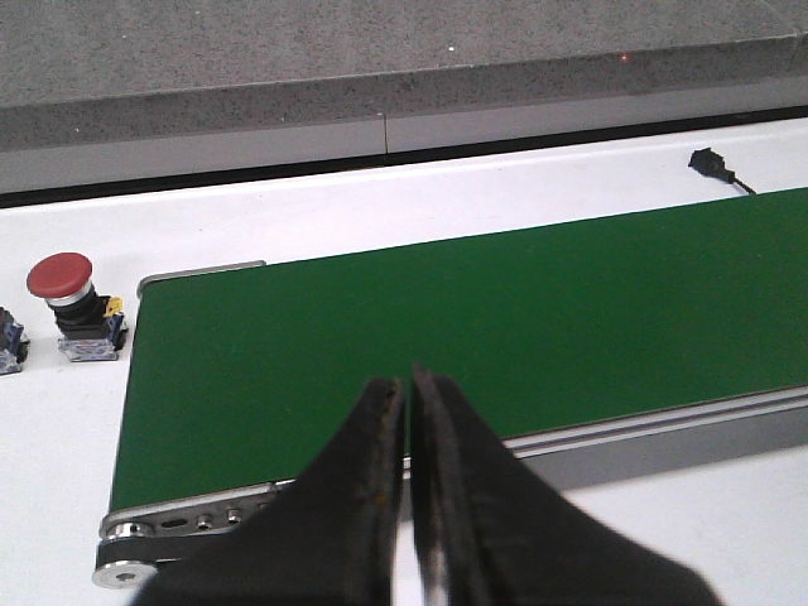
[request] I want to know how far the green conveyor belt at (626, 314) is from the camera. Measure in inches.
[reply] 14.4 in
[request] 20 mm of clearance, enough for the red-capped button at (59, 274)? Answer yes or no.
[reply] no
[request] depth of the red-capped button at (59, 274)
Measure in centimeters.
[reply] 39.1 cm
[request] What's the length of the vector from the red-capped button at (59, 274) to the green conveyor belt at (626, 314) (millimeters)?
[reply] 349 mm
